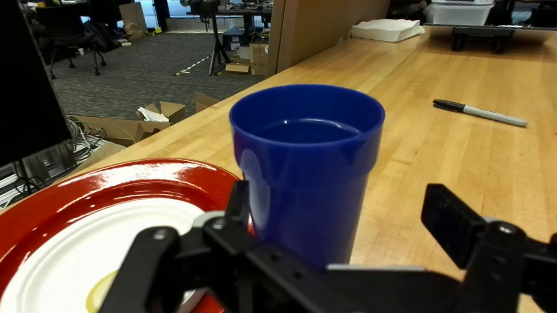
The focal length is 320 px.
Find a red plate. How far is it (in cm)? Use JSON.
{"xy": [213, 178], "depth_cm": 34.6}
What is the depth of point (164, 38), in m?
6.24
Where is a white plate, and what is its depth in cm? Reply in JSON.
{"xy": [109, 225], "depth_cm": 29.7}
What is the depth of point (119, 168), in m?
0.36
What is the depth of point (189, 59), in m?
4.76
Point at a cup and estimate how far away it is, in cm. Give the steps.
Pixel: (308, 195)
Opposite edges: (235, 159), (366, 183)
Apparent size = √((366 - 235)² + (183 - 159)²) = 133 px
Actual size ≈ 7.4 cm
Depth = focal length × actual size / apparent size = 320 × 7.4 / 133 = 17.8 cm
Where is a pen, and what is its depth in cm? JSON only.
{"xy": [478, 113], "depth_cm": 52.4}
